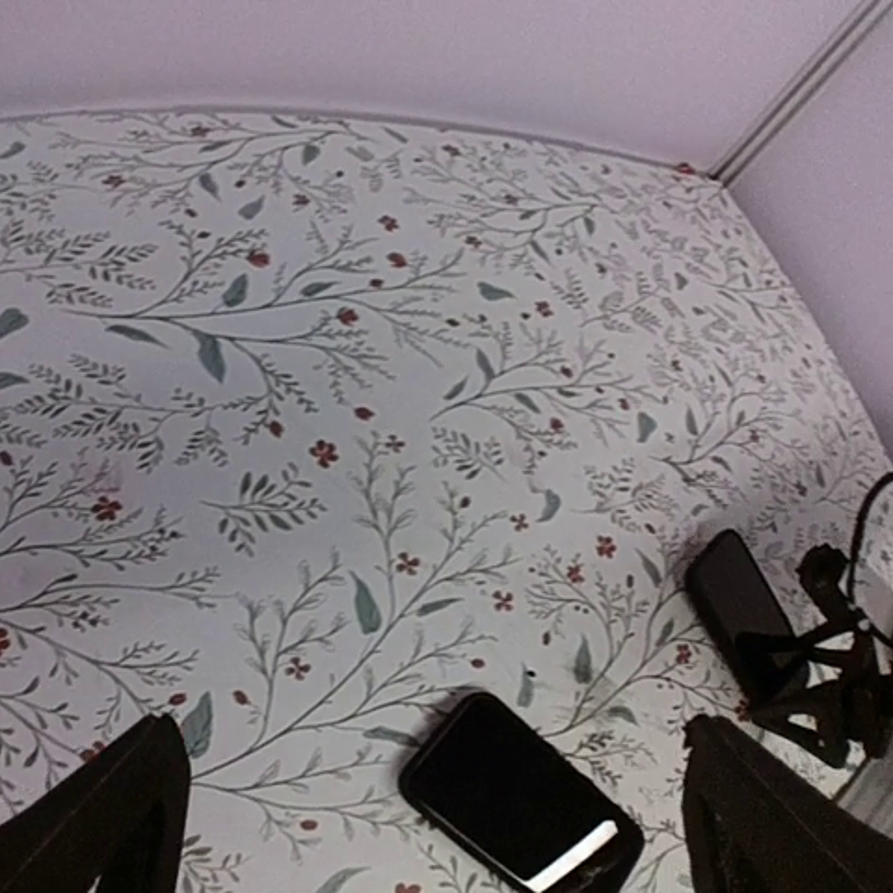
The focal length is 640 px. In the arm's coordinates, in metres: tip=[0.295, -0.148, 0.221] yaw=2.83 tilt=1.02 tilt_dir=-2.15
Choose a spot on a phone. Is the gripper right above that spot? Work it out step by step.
Phone: at (484, 780)
Spot straight below the gripper: (255, 757)
Gap right in the picture ≈ 0.118 m
Gap up in the picture ≈ -0.009 m
Picture right, in the arm's axes = (cos(yaw), sin(yaw)) = (cos(2.83), sin(2.83)) = (-0.952, 0.307)
Picture up, in the arm's axes = (-sin(yaw), cos(yaw)) = (-0.307, -0.952)
Move = gap right × picture right + gap up × picture up = 0.118 × (-0.952, 0.307) + (-0.009) × (-0.307, -0.952) = (-0.110, 0.045) m
Target = tip + move = (0.295, -0.148) + (-0.110, 0.045) = (0.185, -0.103) m
Length of the move = √((-0.110)² + 0.045²) = 0.119 m
Lined up (within 0.02 m)? 0.119 ≥ 0.02, so no
